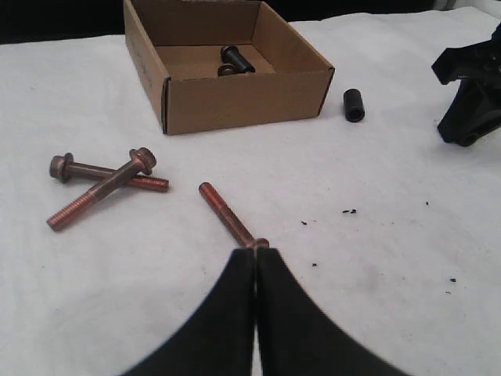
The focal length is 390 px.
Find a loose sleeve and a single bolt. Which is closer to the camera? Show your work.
Loose sleeve: pixel (353, 103), depth: about 36.3 cm
Single bolt: pixel (225, 212), depth: about 24.6 cm
Comparison: 24.6 < 36.3
Closer: single bolt
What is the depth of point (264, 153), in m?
0.308
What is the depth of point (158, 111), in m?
0.303
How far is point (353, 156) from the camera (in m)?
0.325
